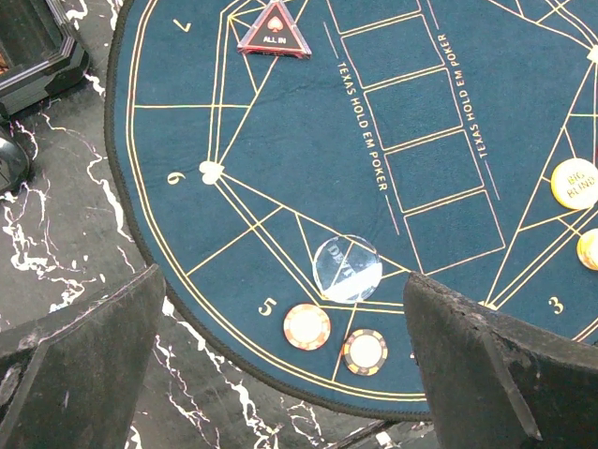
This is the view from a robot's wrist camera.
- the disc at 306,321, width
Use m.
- I'd say 0.04 m.
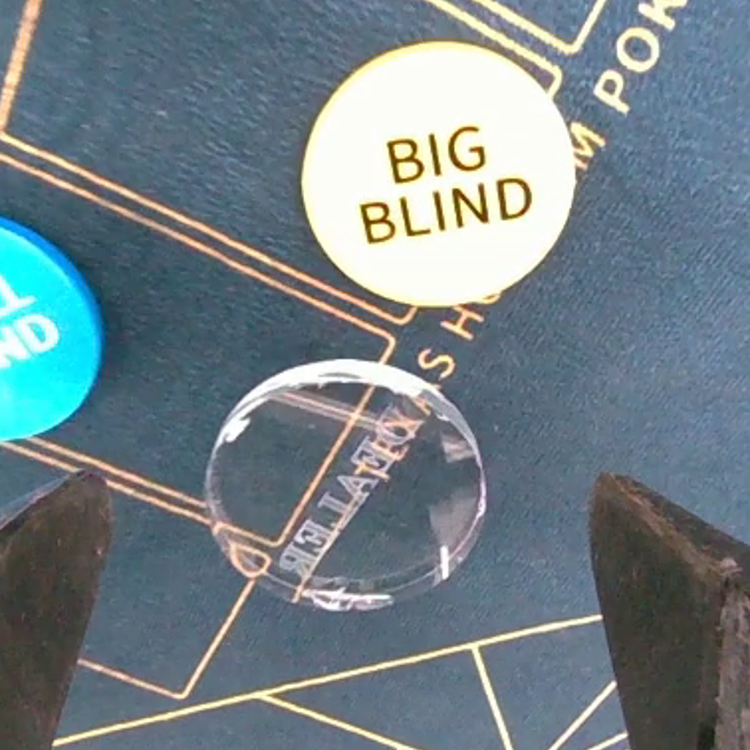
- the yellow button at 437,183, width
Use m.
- I'd say 0.05 m.
